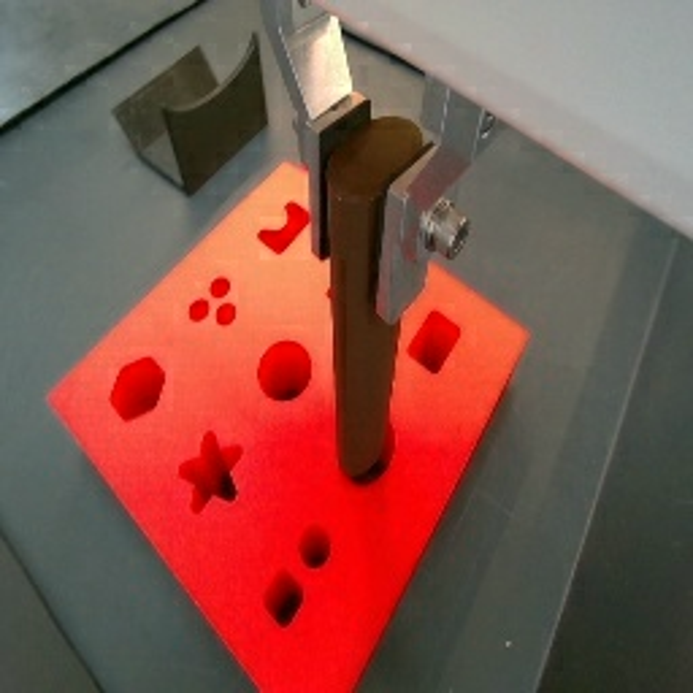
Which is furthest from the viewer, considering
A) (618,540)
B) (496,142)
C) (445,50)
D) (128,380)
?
(496,142)

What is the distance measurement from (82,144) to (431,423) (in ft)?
1.475

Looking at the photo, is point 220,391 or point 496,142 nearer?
point 220,391

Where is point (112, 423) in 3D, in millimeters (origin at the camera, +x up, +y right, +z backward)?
(-35, -142, -264)

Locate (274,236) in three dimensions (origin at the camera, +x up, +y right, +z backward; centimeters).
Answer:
(6.8, -5.1, -34.0)

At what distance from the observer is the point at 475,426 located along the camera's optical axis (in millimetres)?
261

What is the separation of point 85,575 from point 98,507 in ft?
0.111

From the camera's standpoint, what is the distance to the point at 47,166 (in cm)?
45.2

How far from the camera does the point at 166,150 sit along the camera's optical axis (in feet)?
1.487

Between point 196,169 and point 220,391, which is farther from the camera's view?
point 196,169

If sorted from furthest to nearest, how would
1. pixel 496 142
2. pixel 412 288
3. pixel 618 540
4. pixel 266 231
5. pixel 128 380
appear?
1. pixel 496 142
2. pixel 266 231
3. pixel 128 380
4. pixel 618 540
5. pixel 412 288

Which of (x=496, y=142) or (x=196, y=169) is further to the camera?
(x=496, y=142)

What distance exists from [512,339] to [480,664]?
0.506 ft

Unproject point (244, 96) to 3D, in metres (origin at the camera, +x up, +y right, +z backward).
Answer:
(0.197, -0.097, -0.437)

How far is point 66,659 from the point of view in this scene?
0.795 feet

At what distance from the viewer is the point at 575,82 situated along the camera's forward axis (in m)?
0.060

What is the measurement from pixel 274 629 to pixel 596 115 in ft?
0.701

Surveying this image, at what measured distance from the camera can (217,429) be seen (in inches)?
10.31

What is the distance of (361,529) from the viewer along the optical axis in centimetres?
23.5

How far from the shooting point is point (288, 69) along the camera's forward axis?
0.113 metres

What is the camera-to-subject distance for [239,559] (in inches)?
8.99

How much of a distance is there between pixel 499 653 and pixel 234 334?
22.5cm

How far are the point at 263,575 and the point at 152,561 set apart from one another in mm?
97
